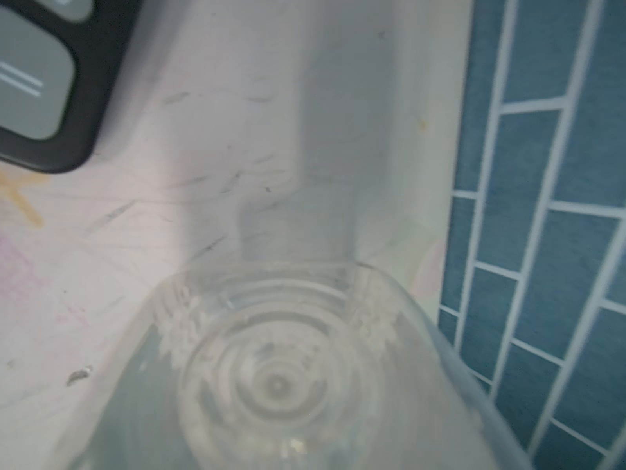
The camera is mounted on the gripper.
How far apart, point to point, are the surface at x=317, y=93 and the surface at x=315, y=29? Report lengths in centimeters. Roughly is fine. Don't use digits. Answer: Two centimetres.
What's the camera's distance to the surface at x=315, y=29? Report lengths in centimeters. Roughly is fine. Don't use digits. Answer: Twelve centimetres.
Along the viewing direction, how far away is the surface at x=317, y=93? Report lengths in centimeters. Roughly is fine. Don't use digits. Answer: Thirteen centimetres.
Does the surface at x=363, y=147 or the surface at x=500, y=281 sit farther from the camera? Answer: The surface at x=500, y=281.
What's the depth to the surface at x=38, y=420? Report lengths in centimeters. Roughly is fine. Don't use digits. Answer: Eight centimetres.
